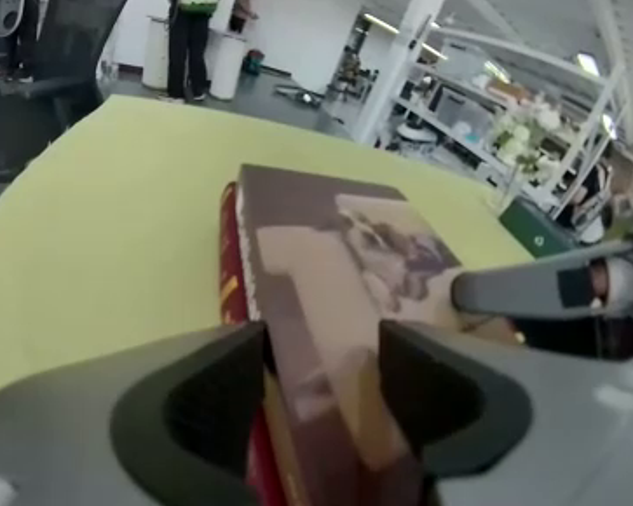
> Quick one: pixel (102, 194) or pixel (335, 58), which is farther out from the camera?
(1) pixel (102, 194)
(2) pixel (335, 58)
(2)
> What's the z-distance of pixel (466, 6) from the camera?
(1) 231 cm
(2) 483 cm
(1)
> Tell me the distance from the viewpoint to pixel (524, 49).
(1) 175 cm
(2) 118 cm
(2)
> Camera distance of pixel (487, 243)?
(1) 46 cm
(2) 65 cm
(1)
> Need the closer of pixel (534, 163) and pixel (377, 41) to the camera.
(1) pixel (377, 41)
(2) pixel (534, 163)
(2)
